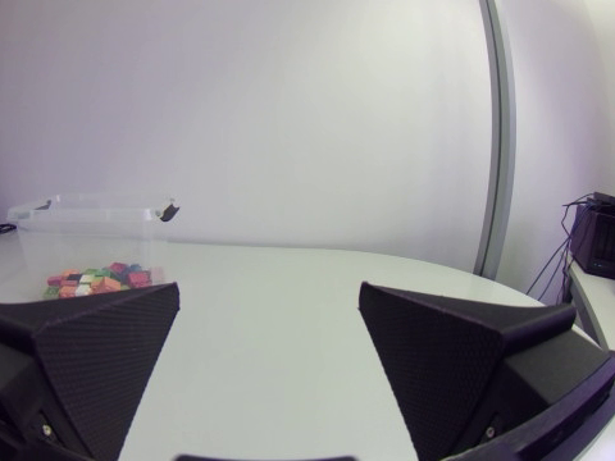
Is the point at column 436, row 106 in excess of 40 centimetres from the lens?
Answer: yes
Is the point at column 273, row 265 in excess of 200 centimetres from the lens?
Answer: no
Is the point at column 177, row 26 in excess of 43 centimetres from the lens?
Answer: yes
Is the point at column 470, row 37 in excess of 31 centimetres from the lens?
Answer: yes
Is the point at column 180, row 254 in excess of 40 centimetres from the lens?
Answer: yes
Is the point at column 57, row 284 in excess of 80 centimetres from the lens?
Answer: no
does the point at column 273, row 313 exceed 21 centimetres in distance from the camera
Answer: yes
